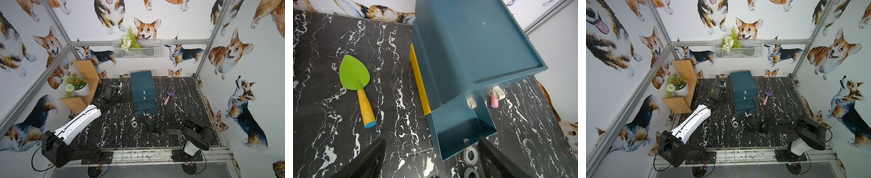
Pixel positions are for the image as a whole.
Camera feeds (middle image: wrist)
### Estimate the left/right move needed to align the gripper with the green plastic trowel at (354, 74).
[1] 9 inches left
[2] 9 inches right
1

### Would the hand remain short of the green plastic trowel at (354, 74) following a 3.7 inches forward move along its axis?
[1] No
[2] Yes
2

